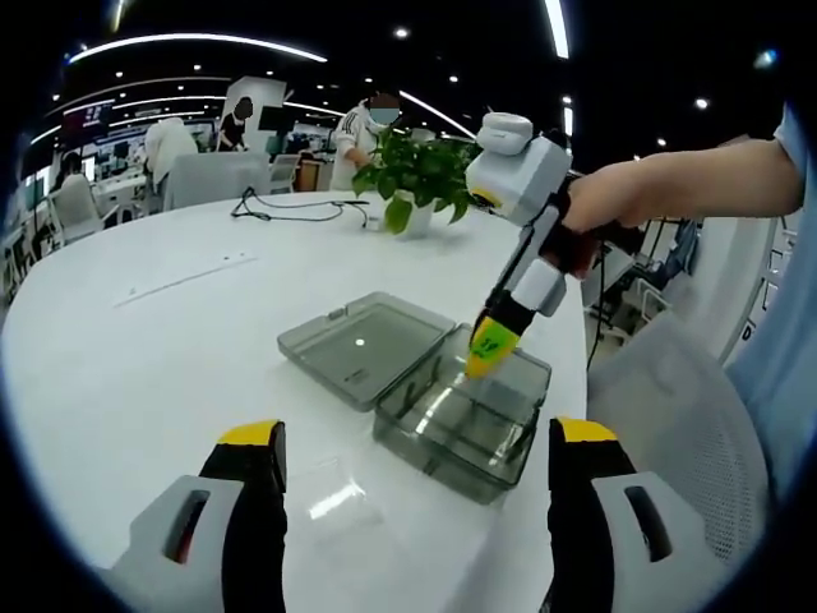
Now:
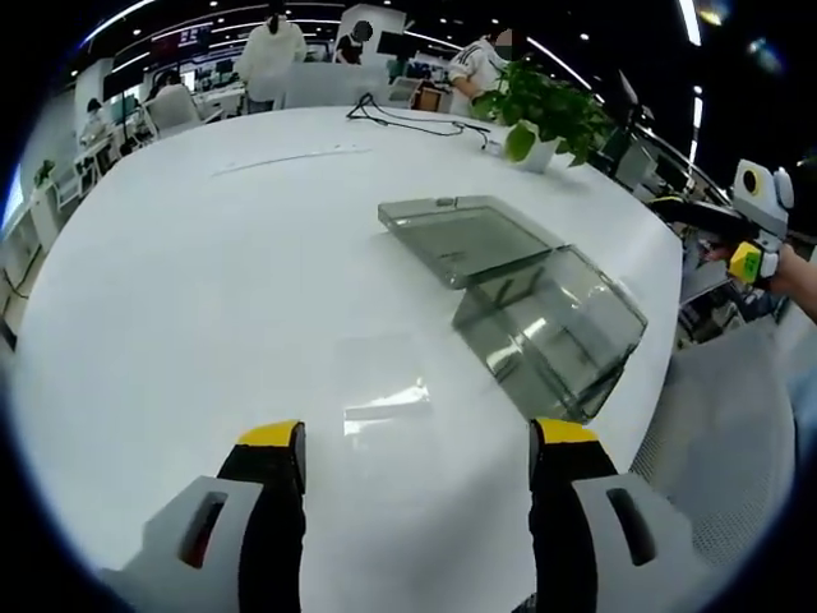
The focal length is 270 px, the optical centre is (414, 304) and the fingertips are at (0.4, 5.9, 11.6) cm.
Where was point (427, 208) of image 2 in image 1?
[320, 327]
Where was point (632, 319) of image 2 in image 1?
[536, 370]
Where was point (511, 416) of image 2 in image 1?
[449, 499]
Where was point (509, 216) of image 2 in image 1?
[400, 308]
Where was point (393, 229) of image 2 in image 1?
[293, 358]
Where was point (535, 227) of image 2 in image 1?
[426, 314]
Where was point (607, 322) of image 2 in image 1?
[514, 379]
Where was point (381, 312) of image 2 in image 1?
[305, 444]
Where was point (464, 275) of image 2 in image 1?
[368, 400]
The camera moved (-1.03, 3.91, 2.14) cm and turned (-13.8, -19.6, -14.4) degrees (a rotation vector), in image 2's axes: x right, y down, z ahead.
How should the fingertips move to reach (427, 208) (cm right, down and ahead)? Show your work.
Same point in image 1: (320, 327)
Lens distortion: too large to triangulate
Estimated depth ≈ 25.4 cm
Right of the camera ≈ 1.2 cm
Down from the camera ≈ -9.5 cm
Offset = (right, down, depth) - fingertips = (1.2, -9.5, 25.4) - (0.4, 5.9, 11.6) = (0.8, -15.4, 13.8) cm
If I closed now, would that point be between the fingertips? no
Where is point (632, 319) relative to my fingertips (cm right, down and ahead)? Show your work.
Same point in image 1: (536, 370)
Lens distortion: too large to triangulate
Estimated depth ≈ 19.5 cm
Right of the camera ≈ 20.7 cm
Down from the camera ≈ 1.4 cm
Offset = (right, down, depth) - fingertips = (20.7, 1.4, 19.5) - (0.4, 5.9, 11.6) = (20.3, -4.5, 7.9) cm
If I closed now, would that point be between the fingertips? no
